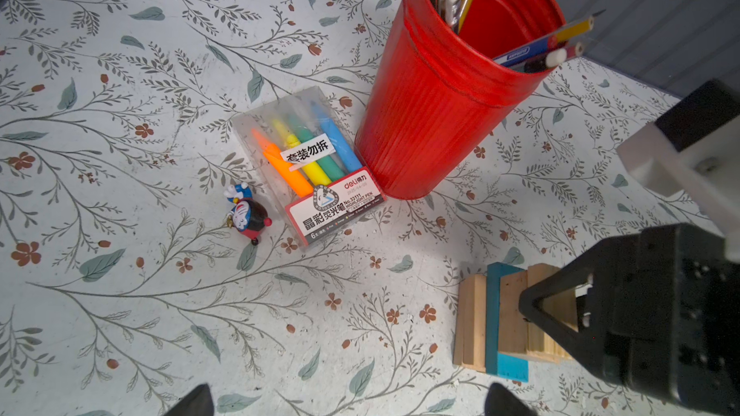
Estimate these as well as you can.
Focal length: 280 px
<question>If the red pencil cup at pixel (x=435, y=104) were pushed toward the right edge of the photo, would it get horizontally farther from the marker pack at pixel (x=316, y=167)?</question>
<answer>yes</answer>
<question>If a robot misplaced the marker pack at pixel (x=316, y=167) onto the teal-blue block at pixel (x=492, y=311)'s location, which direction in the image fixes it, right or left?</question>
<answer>left</answer>
